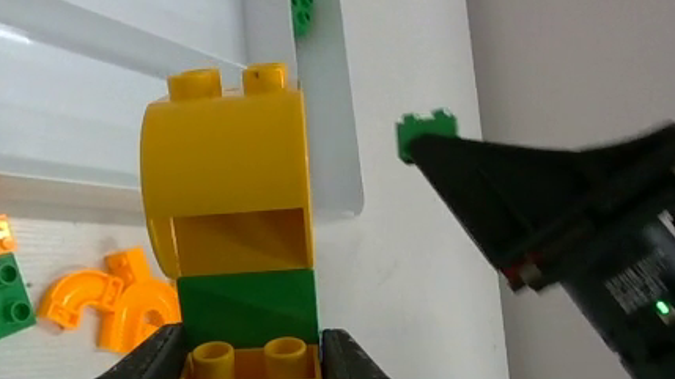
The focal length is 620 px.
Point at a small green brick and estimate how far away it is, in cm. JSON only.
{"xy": [413, 126], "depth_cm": 32.9}
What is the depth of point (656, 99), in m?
0.712
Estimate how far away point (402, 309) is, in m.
0.548
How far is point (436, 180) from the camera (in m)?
0.320
